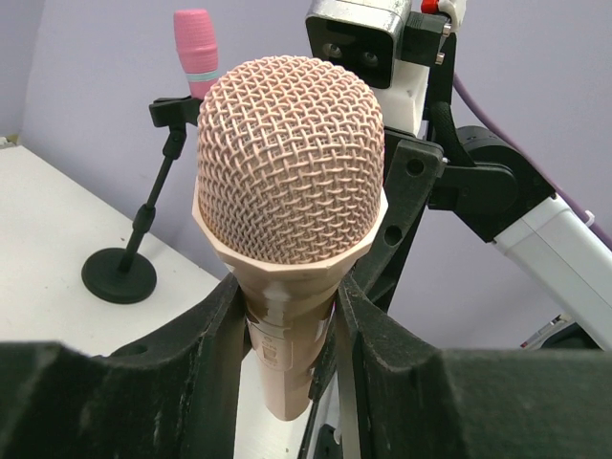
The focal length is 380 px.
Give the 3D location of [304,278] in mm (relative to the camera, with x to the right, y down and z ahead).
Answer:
(-1, 11, 93)

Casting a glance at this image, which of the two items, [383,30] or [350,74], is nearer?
[350,74]

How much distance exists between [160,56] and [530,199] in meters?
0.600

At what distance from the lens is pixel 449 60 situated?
0.755 feet

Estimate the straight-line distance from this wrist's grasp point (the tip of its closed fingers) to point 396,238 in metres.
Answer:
0.058

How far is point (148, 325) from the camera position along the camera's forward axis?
0.562 m

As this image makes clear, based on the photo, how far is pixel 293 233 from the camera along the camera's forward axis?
0.275ft

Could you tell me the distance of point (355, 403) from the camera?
0.090 metres

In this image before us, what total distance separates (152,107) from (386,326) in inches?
17.17

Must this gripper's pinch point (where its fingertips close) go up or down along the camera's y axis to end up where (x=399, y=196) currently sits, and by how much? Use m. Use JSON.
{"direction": "up", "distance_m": 0.036}

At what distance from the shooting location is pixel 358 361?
0.085m

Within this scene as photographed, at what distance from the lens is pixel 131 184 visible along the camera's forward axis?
28.50 inches

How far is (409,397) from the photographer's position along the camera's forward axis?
4.8cm

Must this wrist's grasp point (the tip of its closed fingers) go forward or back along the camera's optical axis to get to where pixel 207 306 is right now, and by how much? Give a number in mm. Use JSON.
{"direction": "back", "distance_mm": 44}

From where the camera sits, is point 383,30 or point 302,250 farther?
point 383,30

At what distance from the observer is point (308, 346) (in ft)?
0.453

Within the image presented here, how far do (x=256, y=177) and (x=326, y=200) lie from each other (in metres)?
0.016

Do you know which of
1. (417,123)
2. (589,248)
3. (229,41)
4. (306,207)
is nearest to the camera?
(306,207)

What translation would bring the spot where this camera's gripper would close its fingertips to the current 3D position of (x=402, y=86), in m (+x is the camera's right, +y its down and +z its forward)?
(0.052, -0.091, 0.034)

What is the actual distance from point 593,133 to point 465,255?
0.255m

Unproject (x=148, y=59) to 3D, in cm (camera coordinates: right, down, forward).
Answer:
(-26.7, -29.1, 62.0)

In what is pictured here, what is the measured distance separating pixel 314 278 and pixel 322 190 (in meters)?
0.024

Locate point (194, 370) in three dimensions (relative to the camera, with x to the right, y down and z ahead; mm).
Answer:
(-24, 28, 77)

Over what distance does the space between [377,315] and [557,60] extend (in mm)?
571

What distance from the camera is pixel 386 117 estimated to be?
0.625ft

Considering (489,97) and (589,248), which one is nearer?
(589,248)

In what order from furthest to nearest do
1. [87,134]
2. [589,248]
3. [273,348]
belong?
1. [87,134]
2. [589,248]
3. [273,348]
